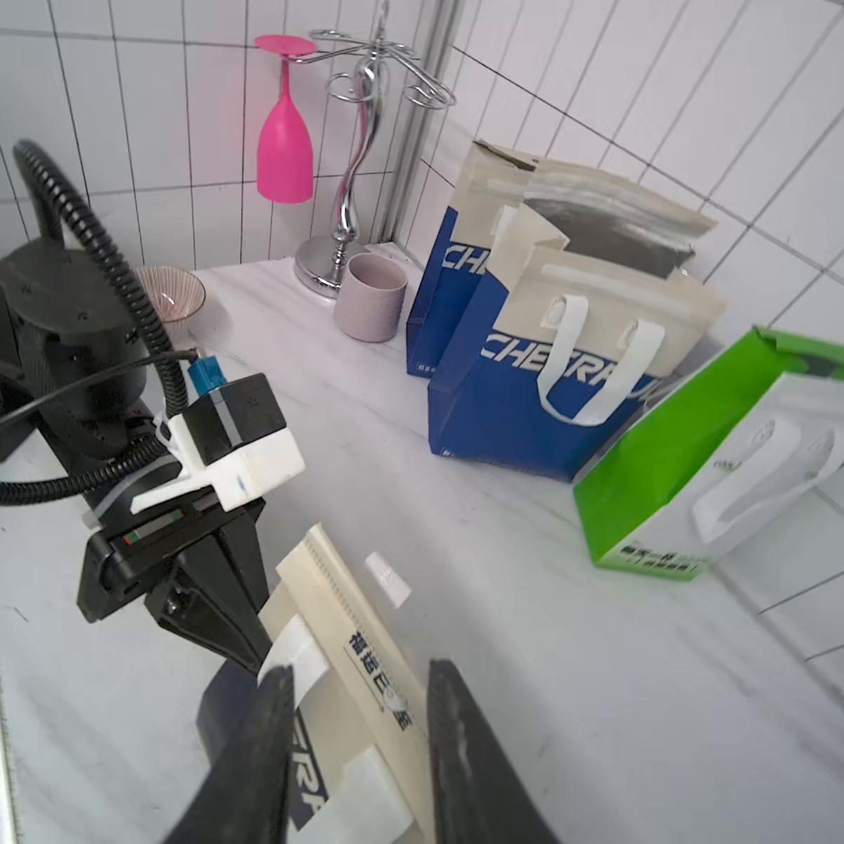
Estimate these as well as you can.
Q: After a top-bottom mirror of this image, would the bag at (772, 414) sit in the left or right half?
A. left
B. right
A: B
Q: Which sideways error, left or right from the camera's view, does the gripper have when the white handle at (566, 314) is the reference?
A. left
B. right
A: A
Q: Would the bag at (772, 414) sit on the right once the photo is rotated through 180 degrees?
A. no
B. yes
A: A
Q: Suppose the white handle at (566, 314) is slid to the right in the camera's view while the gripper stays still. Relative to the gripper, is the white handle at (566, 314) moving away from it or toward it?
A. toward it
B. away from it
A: B
